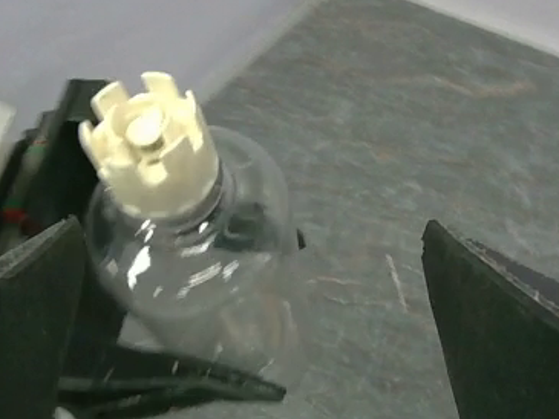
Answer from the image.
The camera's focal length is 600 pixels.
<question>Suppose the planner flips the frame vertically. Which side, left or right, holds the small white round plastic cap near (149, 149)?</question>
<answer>left</answer>
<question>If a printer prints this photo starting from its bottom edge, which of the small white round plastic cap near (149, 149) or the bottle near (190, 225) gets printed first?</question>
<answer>the bottle</answer>
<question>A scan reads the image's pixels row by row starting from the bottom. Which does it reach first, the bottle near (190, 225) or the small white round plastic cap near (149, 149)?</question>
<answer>the bottle</answer>
